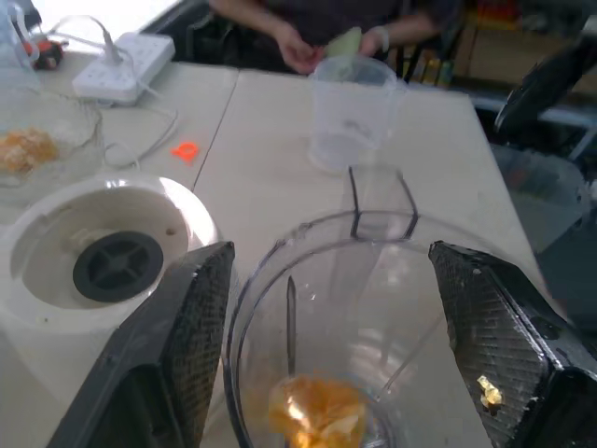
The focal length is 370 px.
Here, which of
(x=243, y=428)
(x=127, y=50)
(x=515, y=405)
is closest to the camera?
(x=515, y=405)

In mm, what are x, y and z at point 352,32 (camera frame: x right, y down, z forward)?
(126, -443, 840)

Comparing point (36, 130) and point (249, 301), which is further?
point (36, 130)

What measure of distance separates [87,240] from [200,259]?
15.8 centimetres

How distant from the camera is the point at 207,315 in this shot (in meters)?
0.078

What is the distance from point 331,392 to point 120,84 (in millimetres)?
497

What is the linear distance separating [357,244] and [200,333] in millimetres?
129

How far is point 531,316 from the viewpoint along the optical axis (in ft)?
0.206

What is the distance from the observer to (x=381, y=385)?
0.282 m

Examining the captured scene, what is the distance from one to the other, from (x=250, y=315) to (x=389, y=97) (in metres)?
0.341

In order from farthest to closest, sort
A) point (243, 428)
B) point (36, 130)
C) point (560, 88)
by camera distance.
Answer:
point (36, 130)
point (560, 88)
point (243, 428)

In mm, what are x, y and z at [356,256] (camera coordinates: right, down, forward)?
(32, 17, 196)

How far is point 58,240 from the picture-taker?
0.195 meters

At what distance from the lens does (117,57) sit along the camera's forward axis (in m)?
0.551

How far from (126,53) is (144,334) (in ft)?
2.047

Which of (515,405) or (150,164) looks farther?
(150,164)

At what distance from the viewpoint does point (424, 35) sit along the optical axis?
0.884 meters

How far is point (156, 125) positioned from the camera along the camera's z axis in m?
0.514

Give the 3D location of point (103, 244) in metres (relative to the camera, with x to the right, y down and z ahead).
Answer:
(-0.110, 0.011, 0.207)

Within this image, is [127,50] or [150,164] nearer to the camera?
[150,164]

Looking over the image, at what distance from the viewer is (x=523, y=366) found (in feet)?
0.202

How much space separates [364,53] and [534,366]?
87.4 cm

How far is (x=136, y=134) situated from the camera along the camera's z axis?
49.5 centimetres
